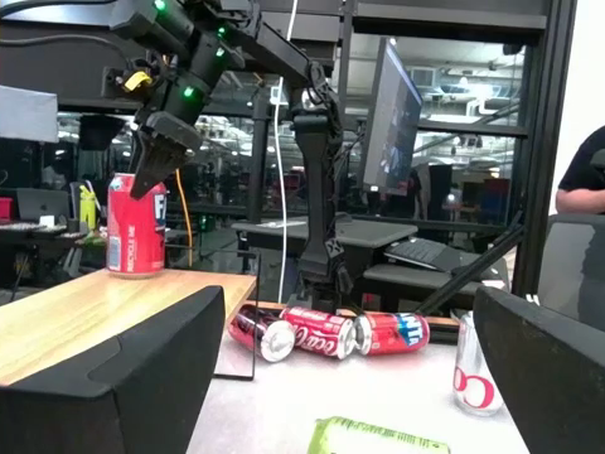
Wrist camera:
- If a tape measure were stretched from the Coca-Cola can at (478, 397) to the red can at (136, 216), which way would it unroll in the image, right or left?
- left
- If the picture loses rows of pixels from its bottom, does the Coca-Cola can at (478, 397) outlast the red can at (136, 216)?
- no
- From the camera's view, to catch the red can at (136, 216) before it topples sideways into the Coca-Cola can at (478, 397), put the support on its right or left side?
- right
